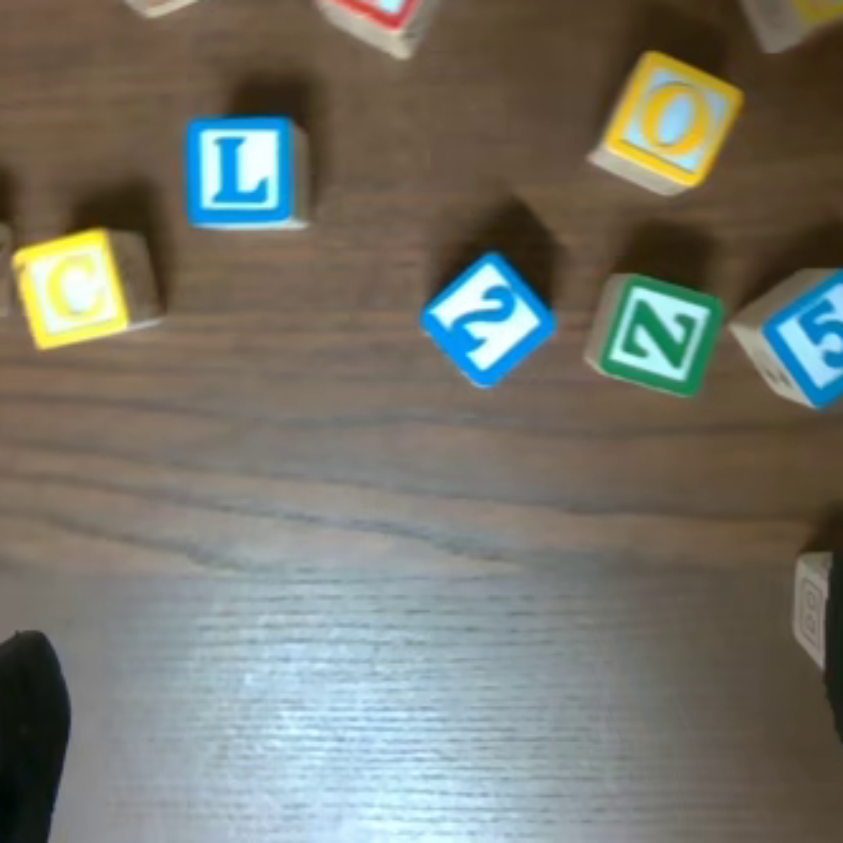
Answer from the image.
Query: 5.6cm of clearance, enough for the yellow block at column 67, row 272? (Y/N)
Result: Y
